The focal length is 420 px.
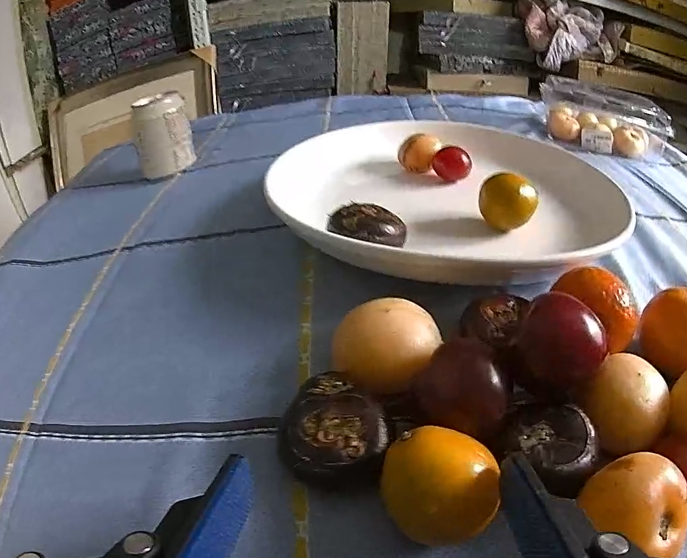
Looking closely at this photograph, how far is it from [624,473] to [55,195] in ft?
1.909

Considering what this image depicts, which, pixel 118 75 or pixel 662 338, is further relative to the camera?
pixel 118 75

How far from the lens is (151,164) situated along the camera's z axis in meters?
0.404

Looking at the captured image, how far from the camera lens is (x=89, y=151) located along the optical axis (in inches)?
47.53

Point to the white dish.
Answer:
[594,242]

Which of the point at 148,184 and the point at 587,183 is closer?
the point at 587,183

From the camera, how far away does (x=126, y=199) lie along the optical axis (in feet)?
1.255

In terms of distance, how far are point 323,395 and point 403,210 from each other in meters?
0.174

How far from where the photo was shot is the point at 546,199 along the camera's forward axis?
301 mm

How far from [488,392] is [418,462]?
3.9 centimetres

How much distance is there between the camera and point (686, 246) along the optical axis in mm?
259

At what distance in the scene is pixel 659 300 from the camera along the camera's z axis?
162mm

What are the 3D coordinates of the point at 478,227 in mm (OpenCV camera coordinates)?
(87, -36, 265)

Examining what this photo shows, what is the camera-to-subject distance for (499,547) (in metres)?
0.112

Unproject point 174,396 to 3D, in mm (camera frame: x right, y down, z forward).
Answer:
(-80, 52, 178)

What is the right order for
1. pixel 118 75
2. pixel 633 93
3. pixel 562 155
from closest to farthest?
pixel 562 155 → pixel 633 93 → pixel 118 75

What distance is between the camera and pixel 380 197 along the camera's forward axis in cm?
30.8

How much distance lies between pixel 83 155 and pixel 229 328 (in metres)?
1.389
